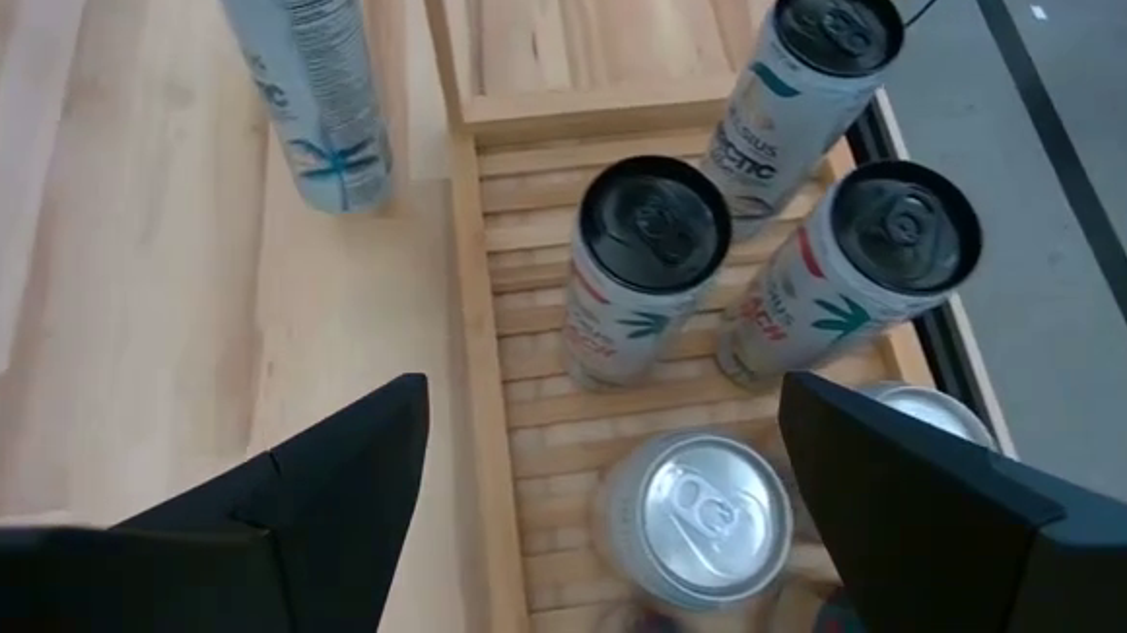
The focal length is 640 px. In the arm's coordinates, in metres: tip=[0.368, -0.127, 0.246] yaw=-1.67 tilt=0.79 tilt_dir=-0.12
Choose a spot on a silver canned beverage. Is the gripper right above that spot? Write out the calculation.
Silver canned beverage: pixel (871, 265)
Spot straight below the gripper: (560, 519)
Error right in the image ≈ 0.106 m
Error up in the image ≈ 0.073 m
Image right, in the arm's axes = (cos(yaw), sin(yaw)) = (cos(-1.67), sin(-1.67)) = (-0.099, -0.995)
Image up, in the arm's axes = (-sin(yaw), cos(yaw)) = (0.995, -0.099)
Move = error right × image right + error up × image up = 0.106 × (-0.099, -0.995) + 0.073 × (0.995, -0.099) = (0.062, -0.113) m
New position = tip + move = (0.368, -0.127) + (0.062, -0.113) = (0.430, -0.240) m
Length of the move = √(0.062² + (-0.113)²) = 0.129 m
Lined up (within 0.02 m)? 0.129 ≥ 0.02, so no
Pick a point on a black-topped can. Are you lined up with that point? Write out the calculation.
Black-topped can: pixel (649, 243)
Spot straight below the gripper: (560, 519)
Error right in the image ≈ 0.026 m
Error up in the image ≈ 0.079 m
Image right, in the arm's axes = (cos(yaw), sin(yaw)) = (cos(-1.67), sin(-1.67)) = (-0.099, -0.995)
Image up, in the arm's axes = (-sin(yaw), cos(yaw)) = (0.995, -0.099)
Move = error right × image right + error up × image up = 0.026 × (-0.099, -0.995) + 0.079 × (0.995, -0.099) = (0.076, -0.034) m
New position = tip + move = (0.368, -0.127) + (0.076, -0.034) = (0.444, -0.161) m
Length of the move = √(0.076² + (-0.034)²) = 0.083 m
Lined up (within 0.02 m)? 0.083 ≥ 0.02, so no
